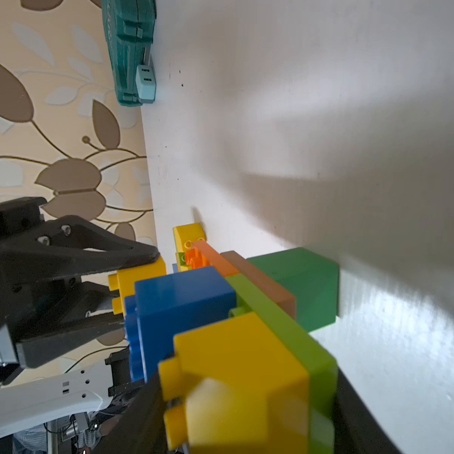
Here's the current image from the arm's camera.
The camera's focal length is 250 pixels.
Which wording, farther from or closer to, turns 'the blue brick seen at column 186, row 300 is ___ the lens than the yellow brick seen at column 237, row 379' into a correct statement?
farther from
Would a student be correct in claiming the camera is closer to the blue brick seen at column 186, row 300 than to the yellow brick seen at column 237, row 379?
no
